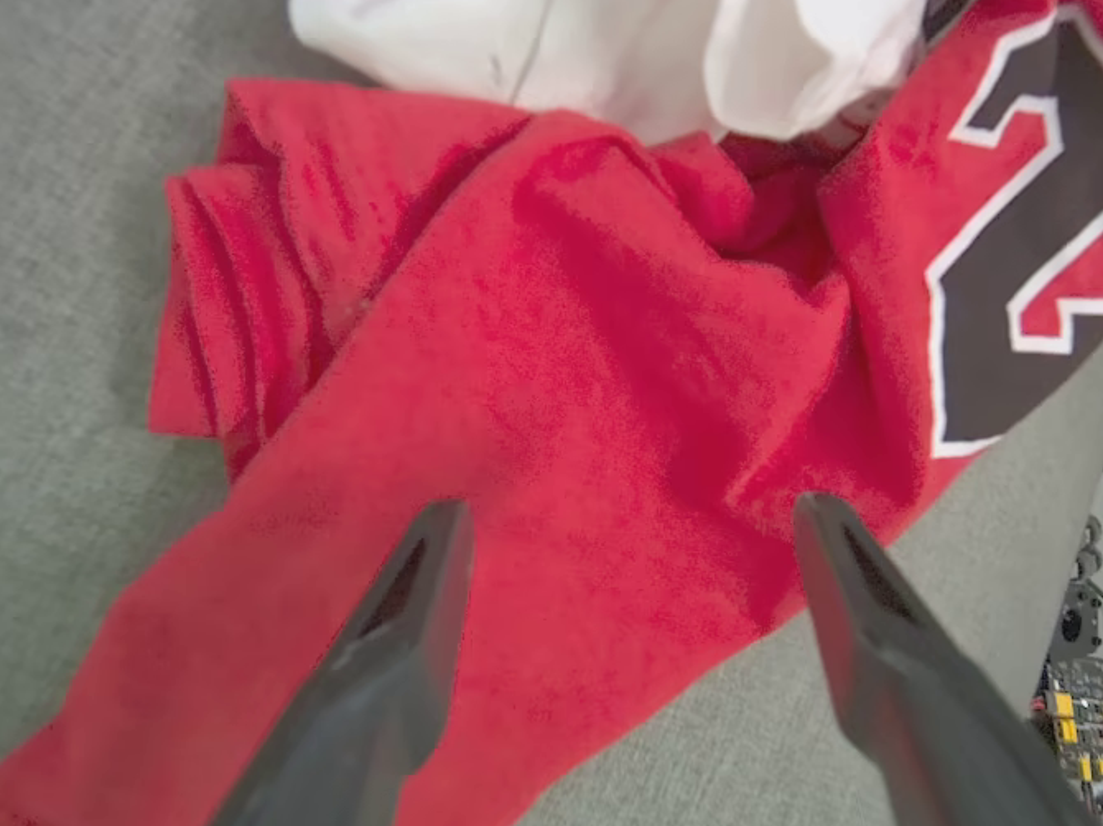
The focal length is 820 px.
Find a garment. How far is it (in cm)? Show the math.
Position in the image: (524, 315)
Endpoints: (255, 82), (722, 659)
Span in pixels = √((722 - 255)² + (659 - 82)²) = 742 px
True span ≈ 13.5 cm
Depth = focal length × true span / span in pixels = 820 × 13.5 / 742 = 14.9 cm
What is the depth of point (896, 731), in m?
0.078
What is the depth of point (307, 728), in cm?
6.7
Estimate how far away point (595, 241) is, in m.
0.145
